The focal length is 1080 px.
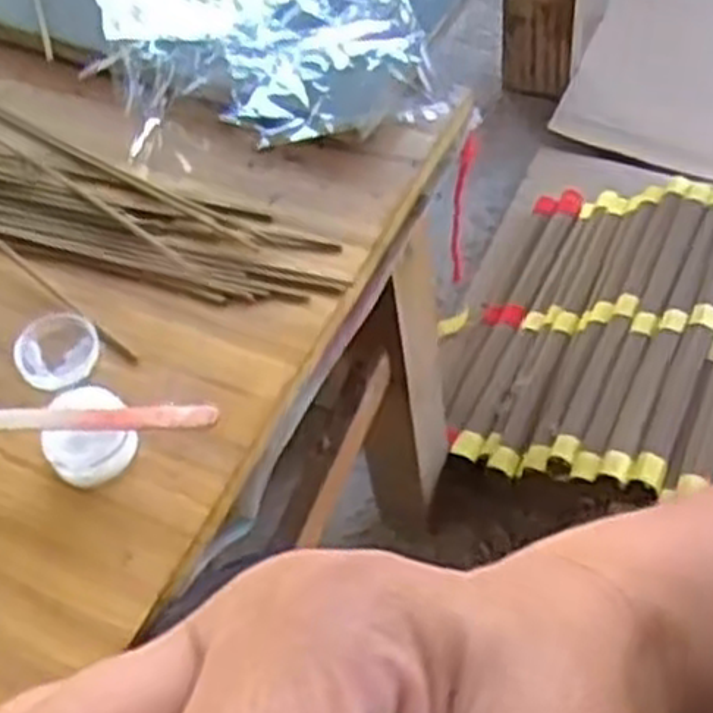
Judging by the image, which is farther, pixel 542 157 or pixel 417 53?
pixel 542 157

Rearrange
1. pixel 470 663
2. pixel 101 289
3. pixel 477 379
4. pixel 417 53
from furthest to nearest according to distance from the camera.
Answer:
pixel 477 379
pixel 417 53
pixel 101 289
pixel 470 663

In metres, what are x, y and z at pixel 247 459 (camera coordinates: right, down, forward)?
(-0.047, 0.043, 0.468)

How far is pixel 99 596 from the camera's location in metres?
0.437

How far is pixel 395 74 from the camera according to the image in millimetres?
568

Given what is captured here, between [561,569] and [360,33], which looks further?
[360,33]

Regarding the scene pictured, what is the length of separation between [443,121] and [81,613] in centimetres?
30.6

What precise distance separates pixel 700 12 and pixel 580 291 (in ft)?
1.506

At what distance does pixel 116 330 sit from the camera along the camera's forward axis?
512 millimetres

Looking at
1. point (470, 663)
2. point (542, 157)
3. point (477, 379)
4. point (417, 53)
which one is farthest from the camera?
point (542, 157)

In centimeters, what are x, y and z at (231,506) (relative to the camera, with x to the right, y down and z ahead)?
(-5.2, 6.2, 46.1)

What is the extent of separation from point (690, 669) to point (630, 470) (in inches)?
22.58

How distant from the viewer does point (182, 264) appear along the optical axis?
52.5 centimetres

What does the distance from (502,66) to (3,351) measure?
2.686 ft

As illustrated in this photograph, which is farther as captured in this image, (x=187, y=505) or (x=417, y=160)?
(x=417, y=160)

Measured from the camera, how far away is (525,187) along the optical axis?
111.2cm

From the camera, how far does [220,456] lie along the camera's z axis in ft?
1.532

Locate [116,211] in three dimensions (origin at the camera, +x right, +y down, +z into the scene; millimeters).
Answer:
(-122, -74, 546)

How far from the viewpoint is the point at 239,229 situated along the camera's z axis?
0.534 m

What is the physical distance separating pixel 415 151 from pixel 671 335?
0.351 m

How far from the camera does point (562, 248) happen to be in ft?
3.349

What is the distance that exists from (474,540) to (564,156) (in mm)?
431

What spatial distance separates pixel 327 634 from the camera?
0.150 m
